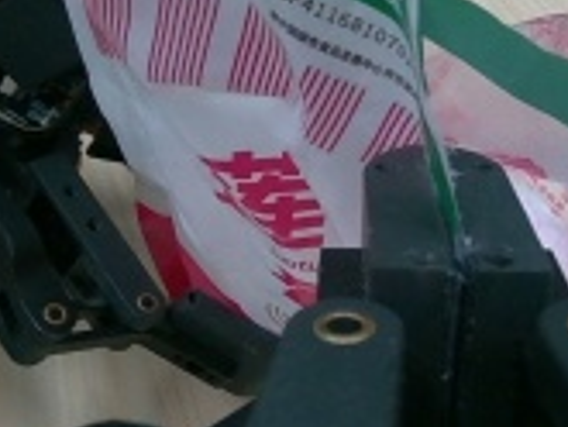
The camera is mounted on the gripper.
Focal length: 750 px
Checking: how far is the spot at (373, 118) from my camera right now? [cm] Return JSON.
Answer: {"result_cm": 10.1}
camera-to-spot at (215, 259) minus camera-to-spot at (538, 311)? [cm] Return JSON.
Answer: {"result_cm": 8.3}
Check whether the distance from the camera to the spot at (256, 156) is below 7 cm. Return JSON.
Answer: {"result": false}
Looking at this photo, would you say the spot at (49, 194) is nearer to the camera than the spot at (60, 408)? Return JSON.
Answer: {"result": true}
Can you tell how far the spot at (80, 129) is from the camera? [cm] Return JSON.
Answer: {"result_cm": 19.5}
